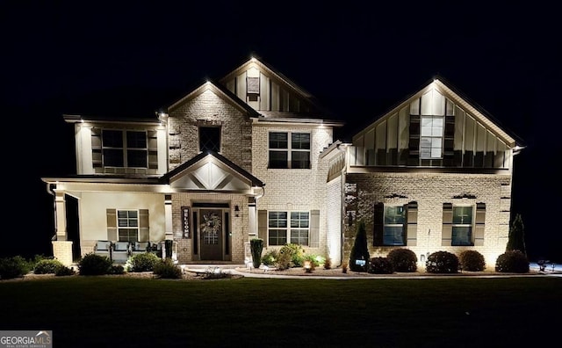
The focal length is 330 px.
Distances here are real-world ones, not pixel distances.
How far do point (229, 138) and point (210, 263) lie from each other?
18.5 feet

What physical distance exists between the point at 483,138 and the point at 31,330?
52.2ft

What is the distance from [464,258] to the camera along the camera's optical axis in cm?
1355

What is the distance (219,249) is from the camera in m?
15.2

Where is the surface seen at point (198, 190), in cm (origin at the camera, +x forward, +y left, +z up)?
(1371, 342, -67)

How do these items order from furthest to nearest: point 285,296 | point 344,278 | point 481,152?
point 481,152, point 344,278, point 285,296

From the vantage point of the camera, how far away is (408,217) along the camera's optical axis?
13.8 metres

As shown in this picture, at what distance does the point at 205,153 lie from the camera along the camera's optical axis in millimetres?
13648

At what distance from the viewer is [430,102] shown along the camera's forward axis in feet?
45.2

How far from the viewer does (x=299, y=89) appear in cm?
1628

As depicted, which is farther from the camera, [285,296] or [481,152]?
[481,152]

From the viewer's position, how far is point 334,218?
15000 millimetres

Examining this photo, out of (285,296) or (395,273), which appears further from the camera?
(395,273)

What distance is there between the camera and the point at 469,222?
14227 millimetres

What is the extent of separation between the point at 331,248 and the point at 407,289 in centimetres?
550

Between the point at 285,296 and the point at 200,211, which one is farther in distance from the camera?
the point at 200,211

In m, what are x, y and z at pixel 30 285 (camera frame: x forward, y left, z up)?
(10.25, 7.73, -3.42)

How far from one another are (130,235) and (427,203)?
13.5 metres

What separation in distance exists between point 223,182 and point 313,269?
201 inches

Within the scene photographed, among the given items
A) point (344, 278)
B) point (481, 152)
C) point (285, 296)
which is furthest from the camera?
point (481, 152)

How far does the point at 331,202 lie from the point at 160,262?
25.3ft

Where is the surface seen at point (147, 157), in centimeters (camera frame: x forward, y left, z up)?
(1507, 607, 74)

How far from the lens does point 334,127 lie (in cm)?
1597
